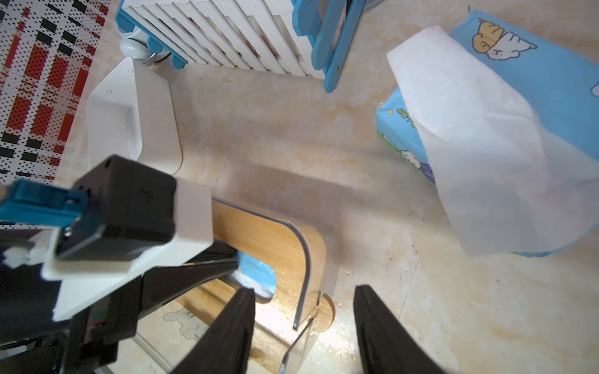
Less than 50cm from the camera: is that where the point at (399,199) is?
yes
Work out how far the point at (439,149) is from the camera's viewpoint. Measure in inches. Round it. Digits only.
5
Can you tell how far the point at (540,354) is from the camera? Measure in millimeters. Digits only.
154
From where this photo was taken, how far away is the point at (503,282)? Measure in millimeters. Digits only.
168
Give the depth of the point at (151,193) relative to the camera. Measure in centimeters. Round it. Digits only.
9
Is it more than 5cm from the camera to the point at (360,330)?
yes
